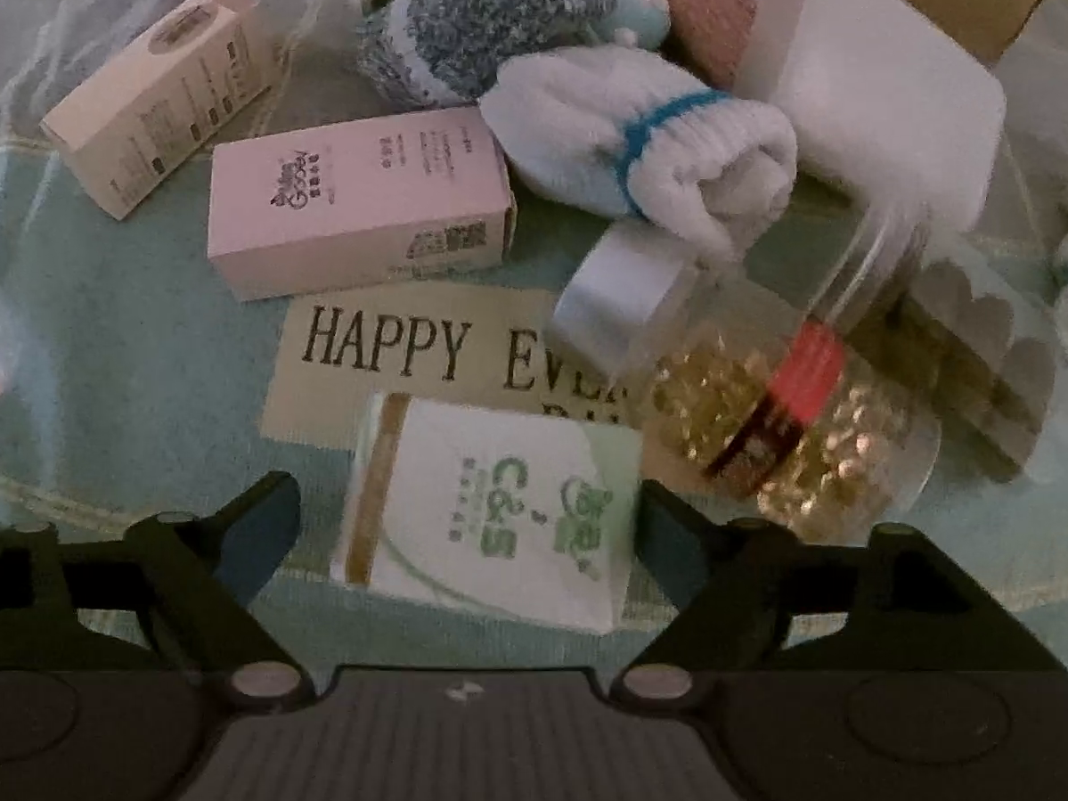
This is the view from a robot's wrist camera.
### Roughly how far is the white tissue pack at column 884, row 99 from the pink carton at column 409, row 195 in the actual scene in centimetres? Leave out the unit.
13.5

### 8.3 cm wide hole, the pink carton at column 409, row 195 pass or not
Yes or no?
yes

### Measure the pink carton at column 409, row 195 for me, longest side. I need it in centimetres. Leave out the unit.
7.9

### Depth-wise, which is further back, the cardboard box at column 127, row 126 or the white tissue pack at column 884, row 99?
cardboard box

